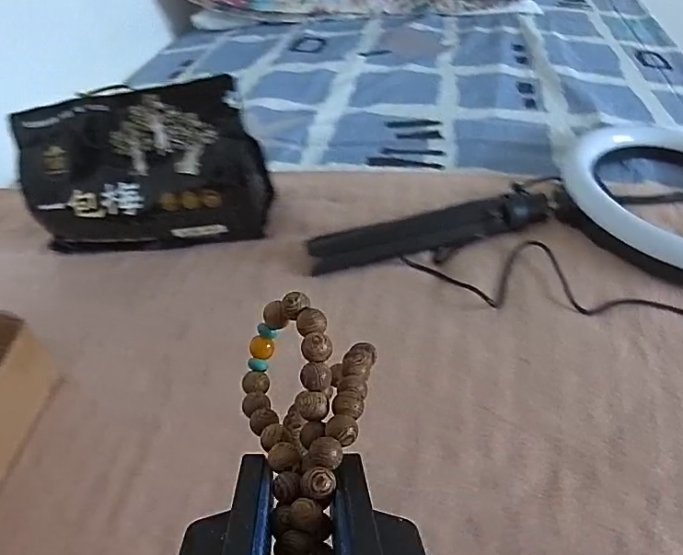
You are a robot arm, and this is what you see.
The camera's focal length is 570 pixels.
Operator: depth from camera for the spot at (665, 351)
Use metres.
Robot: Around 0.354 metres.
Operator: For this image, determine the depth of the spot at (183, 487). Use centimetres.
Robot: It's roughly 32.2 centimetres from the lens.
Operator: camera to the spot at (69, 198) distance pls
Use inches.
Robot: About 19.1 inches from the camera.
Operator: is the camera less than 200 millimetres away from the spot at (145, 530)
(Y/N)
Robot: N
